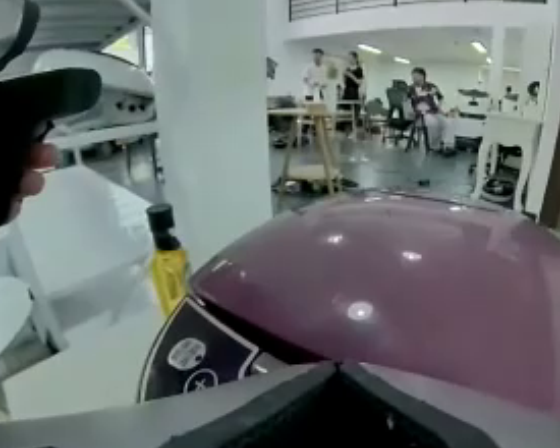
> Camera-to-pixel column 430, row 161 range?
373.8 cm
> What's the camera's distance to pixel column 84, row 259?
99.3 cm
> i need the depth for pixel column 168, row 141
84.7 cm
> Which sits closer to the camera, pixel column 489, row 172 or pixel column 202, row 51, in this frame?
Pixel column 202, row 51
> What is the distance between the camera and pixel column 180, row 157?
82.5 cm
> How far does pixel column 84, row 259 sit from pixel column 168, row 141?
51.5 cm
